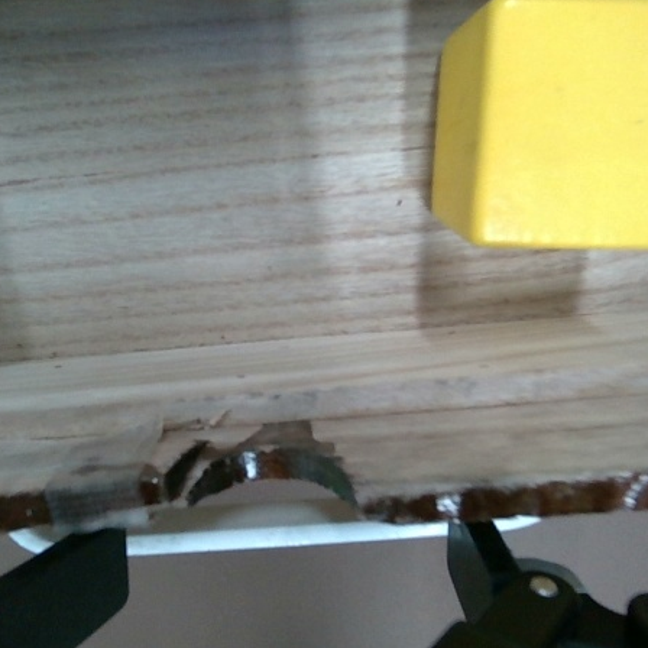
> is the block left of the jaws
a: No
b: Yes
a
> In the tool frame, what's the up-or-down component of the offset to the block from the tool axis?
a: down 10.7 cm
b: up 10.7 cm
b
